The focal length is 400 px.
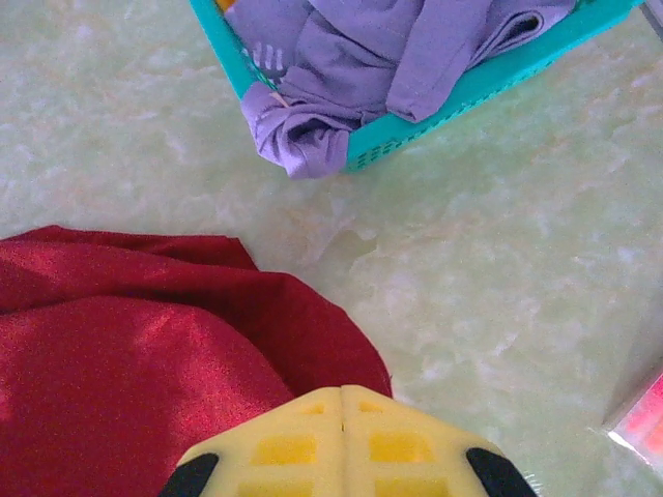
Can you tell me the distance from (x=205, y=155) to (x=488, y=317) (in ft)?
0.859

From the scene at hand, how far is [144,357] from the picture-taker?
290mm

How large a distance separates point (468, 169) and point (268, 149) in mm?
168

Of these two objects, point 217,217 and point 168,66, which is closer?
point 217,217

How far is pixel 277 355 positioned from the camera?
0.948ft

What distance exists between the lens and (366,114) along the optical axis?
0.754 feet

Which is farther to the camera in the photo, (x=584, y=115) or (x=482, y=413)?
(x=584, y=115)

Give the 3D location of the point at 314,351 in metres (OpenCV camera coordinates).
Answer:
(-0.014, 0.072, 0.284)

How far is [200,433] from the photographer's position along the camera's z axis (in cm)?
27.1

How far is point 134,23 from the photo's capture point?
1.289 feet

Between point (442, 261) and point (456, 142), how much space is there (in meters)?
0.096

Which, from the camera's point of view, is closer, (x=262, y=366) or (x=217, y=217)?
(x=262, y=366)

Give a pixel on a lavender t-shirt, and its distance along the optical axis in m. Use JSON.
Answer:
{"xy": [352, 62], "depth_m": 0.233}

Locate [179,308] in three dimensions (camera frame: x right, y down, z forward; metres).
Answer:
(-0.111, 0.042, 0.289)

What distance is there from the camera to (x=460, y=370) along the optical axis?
27.7cm

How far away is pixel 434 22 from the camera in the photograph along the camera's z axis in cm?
20.4

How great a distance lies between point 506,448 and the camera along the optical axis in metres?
0.262

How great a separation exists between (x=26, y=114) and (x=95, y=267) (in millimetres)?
207
